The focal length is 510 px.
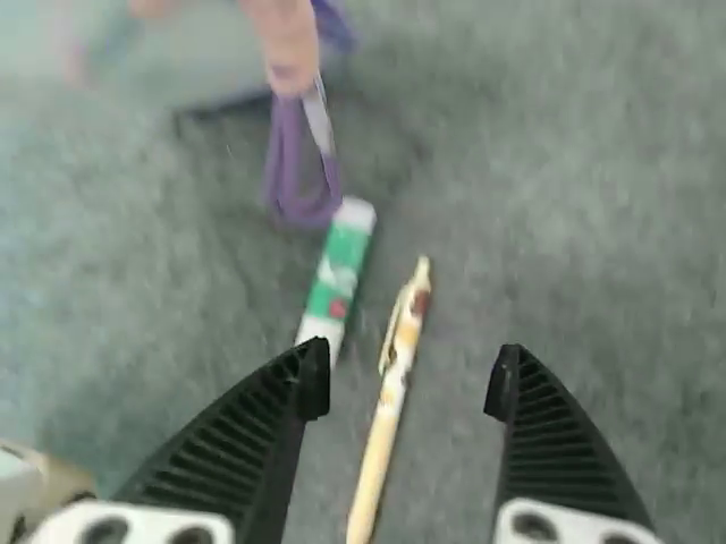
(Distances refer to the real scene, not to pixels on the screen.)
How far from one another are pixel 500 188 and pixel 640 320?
0.300 feet

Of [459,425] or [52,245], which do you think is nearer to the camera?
[459,425]

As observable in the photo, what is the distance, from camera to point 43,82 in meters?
0.321

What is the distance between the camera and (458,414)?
9.48 inches

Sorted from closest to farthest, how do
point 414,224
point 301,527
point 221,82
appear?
point 301,527 → point 414,224 → point 221,82

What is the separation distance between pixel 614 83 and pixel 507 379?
0.728 ft

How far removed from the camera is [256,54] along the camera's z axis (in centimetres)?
30.7

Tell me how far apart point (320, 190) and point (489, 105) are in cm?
10.3

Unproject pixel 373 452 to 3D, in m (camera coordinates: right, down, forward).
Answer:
(0.000, 0.083, 0.236)

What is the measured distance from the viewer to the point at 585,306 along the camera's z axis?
24.4 centimetres

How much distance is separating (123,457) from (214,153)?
0.167m

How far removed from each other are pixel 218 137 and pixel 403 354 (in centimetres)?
16.4

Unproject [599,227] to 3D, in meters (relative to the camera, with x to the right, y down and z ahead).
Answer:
(0.111, -0.022, 0.253)

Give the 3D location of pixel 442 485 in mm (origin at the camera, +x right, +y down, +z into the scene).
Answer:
(31, 97, 234)

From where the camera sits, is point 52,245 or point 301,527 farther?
point 52,245

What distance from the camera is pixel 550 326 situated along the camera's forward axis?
244 millimetres

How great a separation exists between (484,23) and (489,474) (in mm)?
241

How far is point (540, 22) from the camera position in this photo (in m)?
0.288

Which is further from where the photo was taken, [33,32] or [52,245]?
[33,32]

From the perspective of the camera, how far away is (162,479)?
8.4cm

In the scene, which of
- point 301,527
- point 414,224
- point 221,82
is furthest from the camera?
point 221,82

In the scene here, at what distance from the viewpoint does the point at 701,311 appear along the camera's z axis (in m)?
0.237

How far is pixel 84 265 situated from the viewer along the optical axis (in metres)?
0.284
